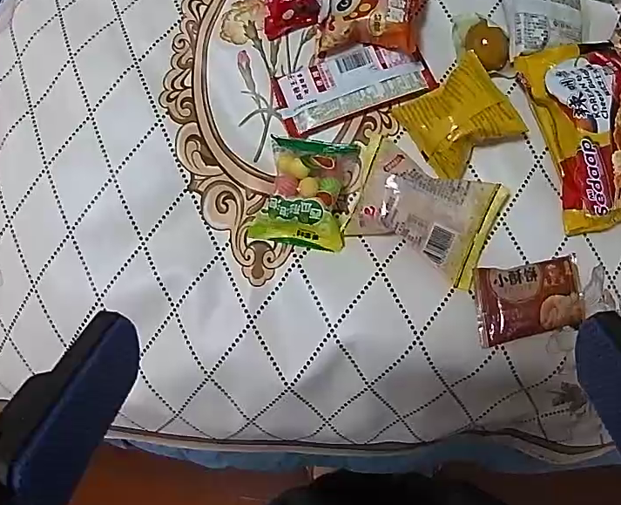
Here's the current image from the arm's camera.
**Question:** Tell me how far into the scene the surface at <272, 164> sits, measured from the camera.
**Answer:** 34.9 cm

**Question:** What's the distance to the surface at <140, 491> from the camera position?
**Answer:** 98.0 cm

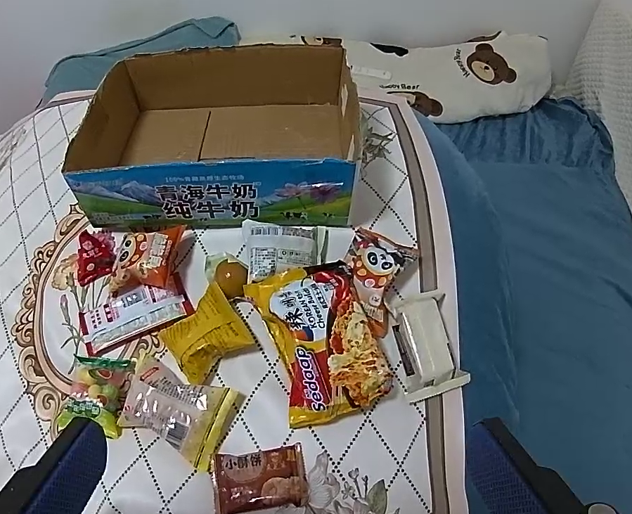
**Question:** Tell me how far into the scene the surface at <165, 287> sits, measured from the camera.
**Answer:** 39.4 cm

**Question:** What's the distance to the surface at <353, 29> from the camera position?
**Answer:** 108.6 cm

